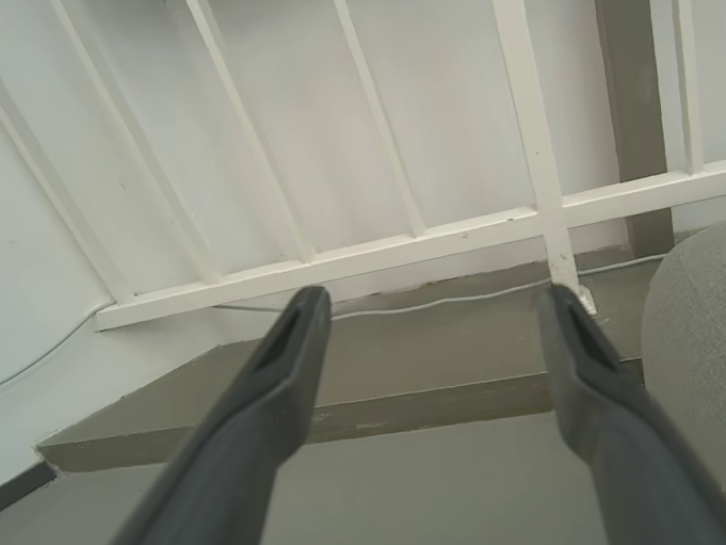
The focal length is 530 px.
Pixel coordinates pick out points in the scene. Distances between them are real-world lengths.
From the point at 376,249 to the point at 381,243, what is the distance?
0.54 inches

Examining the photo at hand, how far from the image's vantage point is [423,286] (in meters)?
1.050

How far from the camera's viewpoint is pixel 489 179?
0.984 m

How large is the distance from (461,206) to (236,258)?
19.59 inches

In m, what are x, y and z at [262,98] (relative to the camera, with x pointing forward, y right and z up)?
(1.001, -0.189, 0.331)

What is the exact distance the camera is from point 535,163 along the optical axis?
2.298ft

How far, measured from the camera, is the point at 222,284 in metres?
0.923

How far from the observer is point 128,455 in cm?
98.3

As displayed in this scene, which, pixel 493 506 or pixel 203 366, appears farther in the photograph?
pixel 203 366

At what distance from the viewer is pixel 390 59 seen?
3.018 ft

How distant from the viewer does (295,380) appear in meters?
0.086

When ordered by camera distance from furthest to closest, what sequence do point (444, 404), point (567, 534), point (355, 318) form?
point (355, 318) > point (444, 404) > point (567, 534)

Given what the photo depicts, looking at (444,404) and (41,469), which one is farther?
(41,469)

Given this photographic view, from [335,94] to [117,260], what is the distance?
1.681 feet

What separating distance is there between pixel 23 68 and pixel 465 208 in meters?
0.797

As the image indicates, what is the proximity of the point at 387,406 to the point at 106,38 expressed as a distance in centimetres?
80.3

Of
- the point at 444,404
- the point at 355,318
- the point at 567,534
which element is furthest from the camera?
the point at 355,318

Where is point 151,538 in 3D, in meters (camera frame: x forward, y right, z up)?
(0.062, -0.024, -0.031)

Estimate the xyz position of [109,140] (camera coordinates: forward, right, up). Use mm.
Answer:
(963, -451, 237)

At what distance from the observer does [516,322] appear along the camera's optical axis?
82.9cm

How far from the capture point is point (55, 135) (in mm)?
921

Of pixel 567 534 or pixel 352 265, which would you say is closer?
pixel 567 534

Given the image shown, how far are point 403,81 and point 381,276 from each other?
0.404 metres
